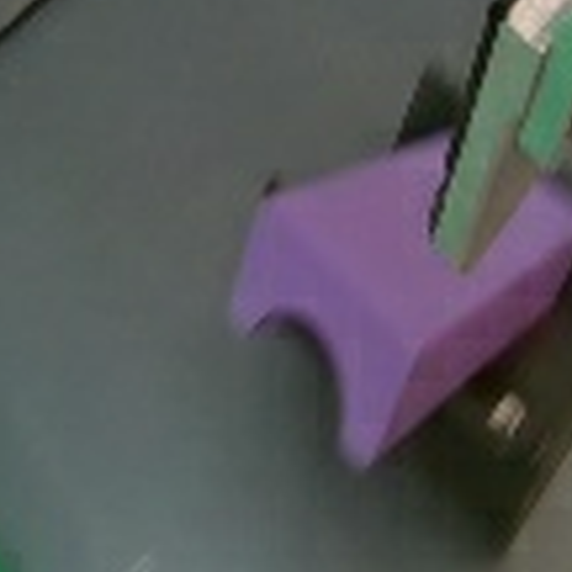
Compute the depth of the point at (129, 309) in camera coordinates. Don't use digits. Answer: Thirty-nine centimetres.
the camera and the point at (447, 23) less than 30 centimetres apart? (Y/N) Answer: N.
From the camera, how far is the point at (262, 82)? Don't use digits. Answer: Forty-three centimetres.
